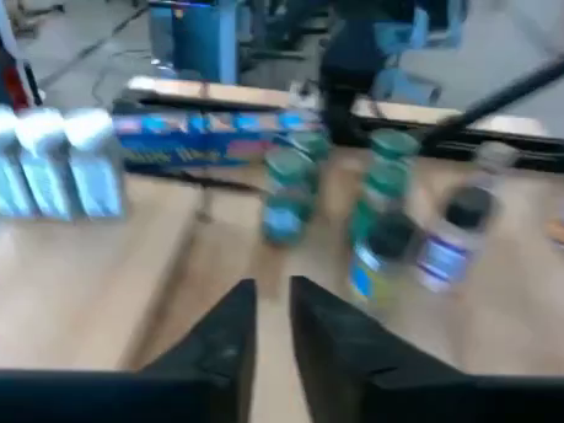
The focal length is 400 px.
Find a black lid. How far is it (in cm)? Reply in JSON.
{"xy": [468, 209], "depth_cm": 36.2}
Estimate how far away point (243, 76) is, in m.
2.626
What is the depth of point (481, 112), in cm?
58.2
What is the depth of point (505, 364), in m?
0.362
